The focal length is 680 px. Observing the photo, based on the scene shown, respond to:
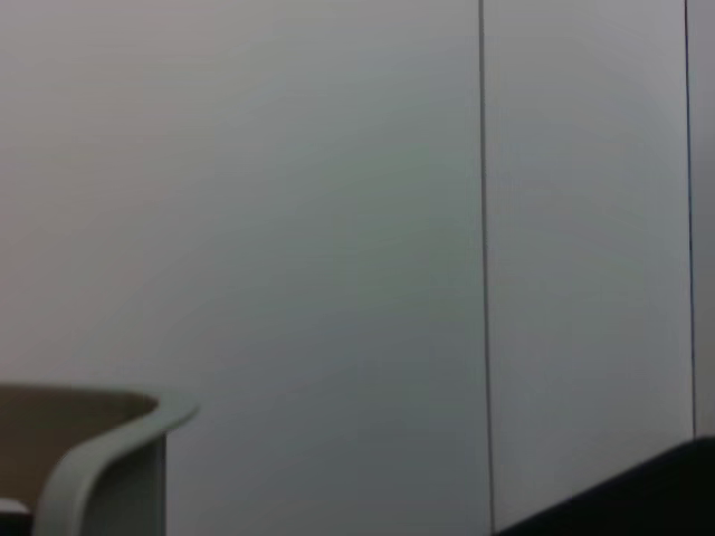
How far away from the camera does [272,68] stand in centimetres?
41.0

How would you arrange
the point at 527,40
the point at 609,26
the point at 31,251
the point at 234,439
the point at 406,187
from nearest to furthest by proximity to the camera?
the point at 31,251
the point at 234,439
the point at 406,187
the point at 527,40
the point at 609,26

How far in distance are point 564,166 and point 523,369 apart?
189 millimetres

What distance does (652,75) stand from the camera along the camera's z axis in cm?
71.9

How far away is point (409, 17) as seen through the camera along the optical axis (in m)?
0.486

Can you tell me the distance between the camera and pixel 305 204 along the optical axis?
1.385ft

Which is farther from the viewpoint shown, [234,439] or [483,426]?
[483,426]

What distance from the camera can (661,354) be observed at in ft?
2.322

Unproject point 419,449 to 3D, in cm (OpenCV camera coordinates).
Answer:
(4.9, 12.7, 48.4)

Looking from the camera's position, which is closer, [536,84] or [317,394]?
[317,394]

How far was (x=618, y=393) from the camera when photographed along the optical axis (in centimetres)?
65.6

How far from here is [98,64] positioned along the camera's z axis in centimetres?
34.8

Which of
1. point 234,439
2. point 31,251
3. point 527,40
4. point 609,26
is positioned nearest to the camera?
point 31,251

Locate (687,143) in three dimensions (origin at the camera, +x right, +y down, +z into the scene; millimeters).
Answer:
(377, -143, 769)

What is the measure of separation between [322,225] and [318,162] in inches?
1.56

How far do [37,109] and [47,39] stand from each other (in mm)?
35

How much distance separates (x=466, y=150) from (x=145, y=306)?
0.279 meters

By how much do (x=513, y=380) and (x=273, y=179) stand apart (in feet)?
0.894

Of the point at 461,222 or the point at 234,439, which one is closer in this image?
the point at 234,439

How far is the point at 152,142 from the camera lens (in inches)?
14.33

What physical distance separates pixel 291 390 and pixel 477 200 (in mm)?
218

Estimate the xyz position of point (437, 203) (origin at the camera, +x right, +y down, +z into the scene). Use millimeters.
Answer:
(64, -50, 497)

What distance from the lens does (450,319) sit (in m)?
0.506
